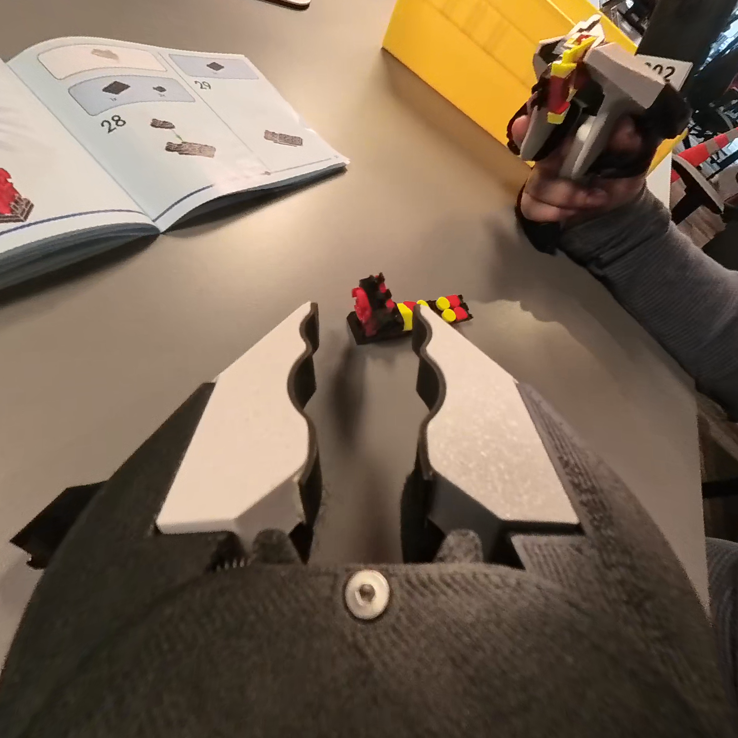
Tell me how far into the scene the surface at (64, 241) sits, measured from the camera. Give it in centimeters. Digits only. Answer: 12.6
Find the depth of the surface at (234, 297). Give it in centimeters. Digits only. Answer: 16.3
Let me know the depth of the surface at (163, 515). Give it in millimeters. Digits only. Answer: 66
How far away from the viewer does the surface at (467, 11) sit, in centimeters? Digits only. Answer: 29.0
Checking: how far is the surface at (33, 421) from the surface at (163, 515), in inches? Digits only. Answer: 3.3
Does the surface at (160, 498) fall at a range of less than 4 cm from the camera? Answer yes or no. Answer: No
